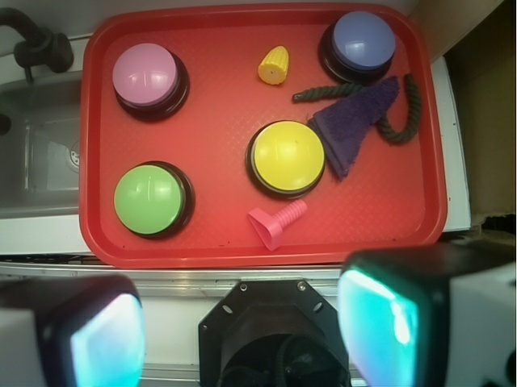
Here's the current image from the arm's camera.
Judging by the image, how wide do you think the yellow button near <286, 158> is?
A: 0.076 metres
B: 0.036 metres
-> A
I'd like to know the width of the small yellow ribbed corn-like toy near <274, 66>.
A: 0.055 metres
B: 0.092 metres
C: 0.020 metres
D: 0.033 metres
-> D
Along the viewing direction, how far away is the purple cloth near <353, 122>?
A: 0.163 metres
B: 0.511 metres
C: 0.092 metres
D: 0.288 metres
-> D
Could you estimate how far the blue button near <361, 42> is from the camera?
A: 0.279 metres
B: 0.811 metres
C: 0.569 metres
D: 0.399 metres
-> A
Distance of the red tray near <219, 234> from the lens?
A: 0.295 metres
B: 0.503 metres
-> A
